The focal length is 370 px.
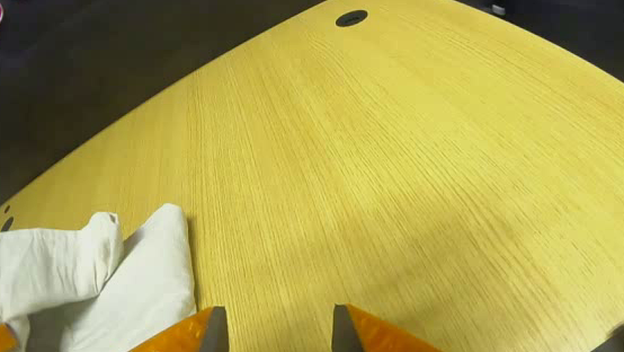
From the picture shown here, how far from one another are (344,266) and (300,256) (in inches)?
1.58

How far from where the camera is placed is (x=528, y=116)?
0.880ft

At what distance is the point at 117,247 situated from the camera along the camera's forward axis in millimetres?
309

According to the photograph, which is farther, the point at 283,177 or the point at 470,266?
the point at 283,177

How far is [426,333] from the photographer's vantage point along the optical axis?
197 mm

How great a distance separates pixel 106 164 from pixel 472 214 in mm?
569

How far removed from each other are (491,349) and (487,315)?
2.5cm

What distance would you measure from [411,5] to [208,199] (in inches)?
17.41

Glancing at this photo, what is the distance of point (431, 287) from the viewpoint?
0.218 meters

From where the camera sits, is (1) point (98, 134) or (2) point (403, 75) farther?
(1) point (98, 134)

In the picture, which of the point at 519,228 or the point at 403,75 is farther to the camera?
the point at 403,75

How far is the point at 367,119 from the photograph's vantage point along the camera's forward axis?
1.165 feet

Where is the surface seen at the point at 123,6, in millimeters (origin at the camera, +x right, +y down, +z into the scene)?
(-304, -315, 472)

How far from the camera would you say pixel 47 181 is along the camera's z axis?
2.127 feet

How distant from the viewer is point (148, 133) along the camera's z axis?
22.00 inches

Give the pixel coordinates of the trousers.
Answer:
(80, 290)

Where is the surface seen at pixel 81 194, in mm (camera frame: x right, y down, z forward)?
(-391, 41, 527)

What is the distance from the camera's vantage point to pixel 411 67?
1.260 ft
